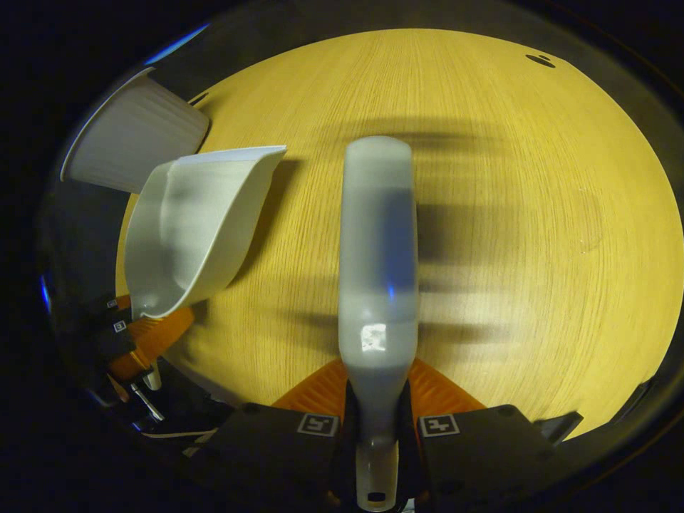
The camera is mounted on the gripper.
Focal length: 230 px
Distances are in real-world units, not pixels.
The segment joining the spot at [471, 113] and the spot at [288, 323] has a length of 25.2 cm.
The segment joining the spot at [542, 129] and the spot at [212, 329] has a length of 39.0 cm.
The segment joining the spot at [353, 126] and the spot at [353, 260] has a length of 14.9 cm.
